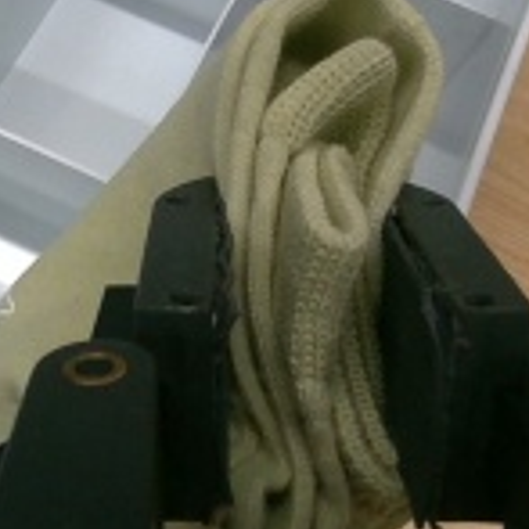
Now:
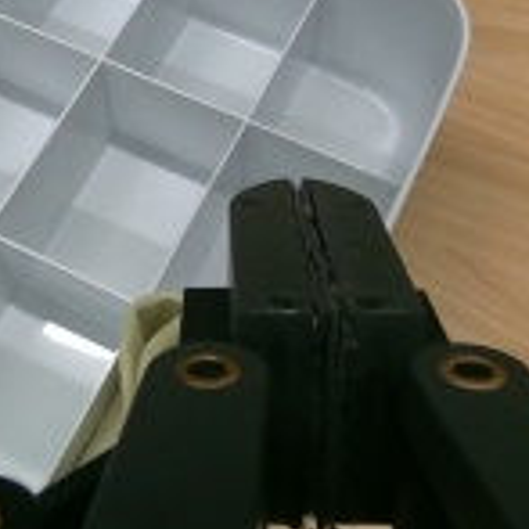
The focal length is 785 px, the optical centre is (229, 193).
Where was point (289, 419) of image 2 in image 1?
on the gripper
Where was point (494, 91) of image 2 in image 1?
out of view
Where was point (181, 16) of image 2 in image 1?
out of view
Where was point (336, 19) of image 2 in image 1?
out of view
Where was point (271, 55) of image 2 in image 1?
out of view
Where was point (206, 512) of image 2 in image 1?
on the gripper
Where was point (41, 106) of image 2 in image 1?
out of view
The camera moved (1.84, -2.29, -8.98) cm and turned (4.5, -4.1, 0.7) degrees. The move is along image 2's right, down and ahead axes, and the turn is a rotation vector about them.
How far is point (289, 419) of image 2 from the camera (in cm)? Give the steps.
Match in image 1: it moves with the camera, so can't triangulate
Depth by eye ≈ 7.8 cm
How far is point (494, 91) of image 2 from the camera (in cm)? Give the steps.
Match in image 1: out of view, so can't triangulate
Depth by eye ≈ 36.0 cm
